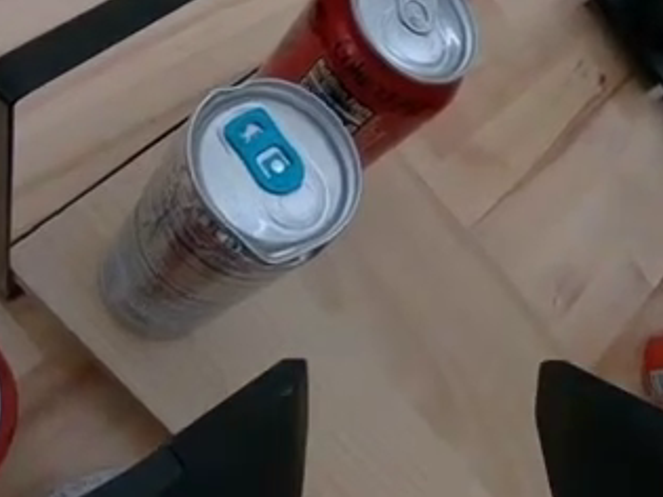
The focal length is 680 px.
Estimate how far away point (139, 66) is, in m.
0.373
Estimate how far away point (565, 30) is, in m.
0.575
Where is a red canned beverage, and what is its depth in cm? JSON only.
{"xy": [375, 49], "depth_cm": 23.6}
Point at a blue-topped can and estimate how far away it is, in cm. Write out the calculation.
Position in the image: (249, 199)
Endpoints: (167, 158), (282, 273)
Span in pixels = sqrt((282 - 167)**2 + (273 - 158)**2) = 163 px
Physical span ~ 4.4 cm
Distance = focal length * physical span / span in pixels = 680 * 4.4 / 163 = 18.4 cm
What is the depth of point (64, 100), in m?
0.347
